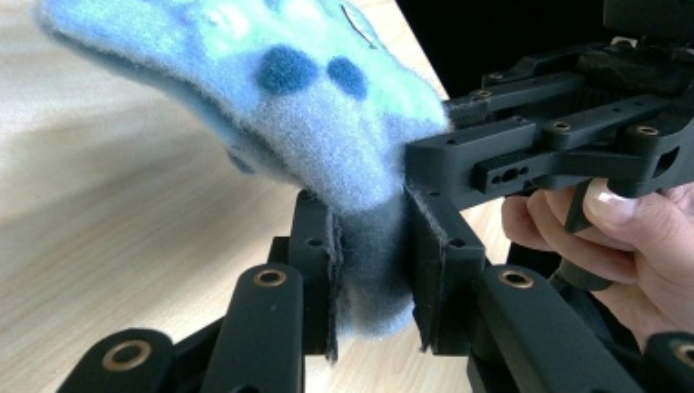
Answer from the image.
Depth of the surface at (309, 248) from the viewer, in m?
0.073 m
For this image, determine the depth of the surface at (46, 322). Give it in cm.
11.8 cm
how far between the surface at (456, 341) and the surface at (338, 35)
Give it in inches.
3.2 in
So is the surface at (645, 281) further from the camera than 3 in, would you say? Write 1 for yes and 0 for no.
1
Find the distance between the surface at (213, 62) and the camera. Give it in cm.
8.4 cm
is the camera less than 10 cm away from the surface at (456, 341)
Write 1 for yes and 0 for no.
1
